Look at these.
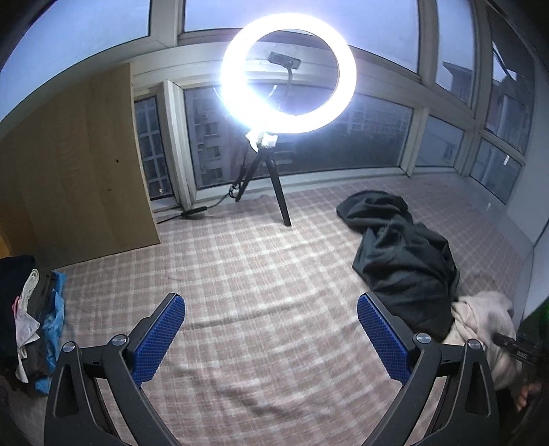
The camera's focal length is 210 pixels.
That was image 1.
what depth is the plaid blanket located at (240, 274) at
15.3 in
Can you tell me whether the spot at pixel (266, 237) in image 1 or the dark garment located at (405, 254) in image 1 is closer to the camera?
The dark garment located at (405, 254) in image 1
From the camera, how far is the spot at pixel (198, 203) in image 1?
21.6 in
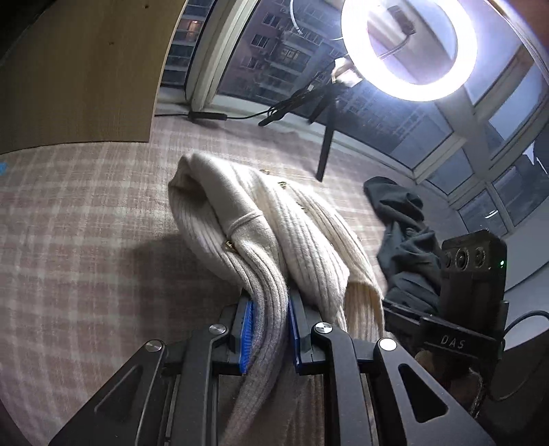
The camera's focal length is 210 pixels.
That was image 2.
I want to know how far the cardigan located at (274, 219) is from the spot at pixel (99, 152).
11.6 in
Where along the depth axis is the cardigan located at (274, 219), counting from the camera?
4.9 in
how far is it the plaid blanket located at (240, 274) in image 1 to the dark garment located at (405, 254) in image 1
12.3 in
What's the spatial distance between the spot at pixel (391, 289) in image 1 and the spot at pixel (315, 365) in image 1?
7.1 in
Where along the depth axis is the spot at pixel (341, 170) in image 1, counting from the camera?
27.6 in
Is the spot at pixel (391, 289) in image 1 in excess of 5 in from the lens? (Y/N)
Y
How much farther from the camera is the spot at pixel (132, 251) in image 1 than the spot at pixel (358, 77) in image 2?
6.1 in
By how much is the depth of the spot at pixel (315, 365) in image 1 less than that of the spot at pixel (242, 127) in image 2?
4.4 in
